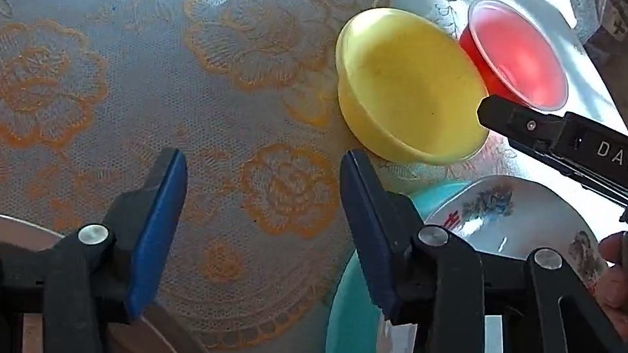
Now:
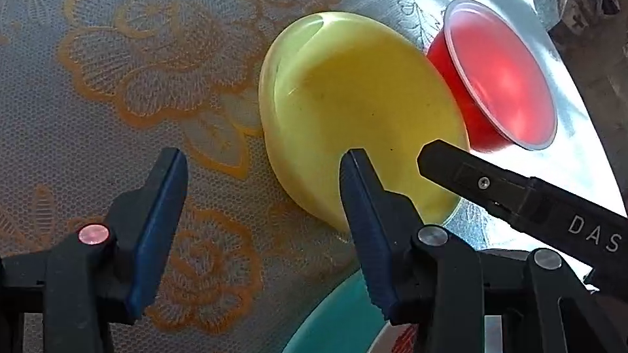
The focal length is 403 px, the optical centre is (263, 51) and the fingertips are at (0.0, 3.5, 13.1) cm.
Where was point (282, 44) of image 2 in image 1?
[345, 34]
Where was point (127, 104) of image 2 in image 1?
[239, 75]
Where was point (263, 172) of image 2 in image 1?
[338, 124]
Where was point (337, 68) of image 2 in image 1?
[388, 52]
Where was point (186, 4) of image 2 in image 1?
[274, 7]
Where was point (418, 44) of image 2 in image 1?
[453, 36]
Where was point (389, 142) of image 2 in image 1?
[431, 107]
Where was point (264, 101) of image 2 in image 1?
[336, 75]
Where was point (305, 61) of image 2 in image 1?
[363, 46]
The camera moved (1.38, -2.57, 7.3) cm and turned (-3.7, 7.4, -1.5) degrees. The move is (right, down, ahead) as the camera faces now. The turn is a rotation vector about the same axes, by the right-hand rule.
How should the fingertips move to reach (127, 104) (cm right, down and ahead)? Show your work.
Match in image 1: (239, 75)
Lens distortion: too large to triangulate
Depth: about 17.4 cm
Right of the camera: about -6.1 cm
Down from the camera: about 2.4 cm
Offset = (right, down, depth) - fingertips = (-6.1, 2.4, 17.4) - (0.0, 3.5, 13.1) = (-6.1, -1.1, 4.3) cm
Would closing now pinch that exact spot? no
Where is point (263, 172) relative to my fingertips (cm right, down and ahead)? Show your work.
Match in image 1: (338, 124)
Lens distortion: small
Corrected for the turn = (338, 124) rotated by (3.7, -7.4, 1.5) degrees = (283, 98)
Disparity in y = 98 - 172 = -74 px
Pixels from centre = 98 - 51 = 47 px
Depth = (focal length * move down - pixels from centre * move ahead) / disparity = (403 * (-2.57) - 47 * 7.3) / (-74) = (-1035.71 - 343.1) / (-74) = -1378.81 / (-74) = 18.6 cm
Right of the camera: about 0.0 cm
Down from the camera: about 5.8 cm
Offset = (right, down, depth) - fingertips = (0.0, 5.8, 18.6) - (0.0, 3.5, 13.1) = (0.0, 2.3, 5.5) cm
Would closing now pinch that exact spot? no
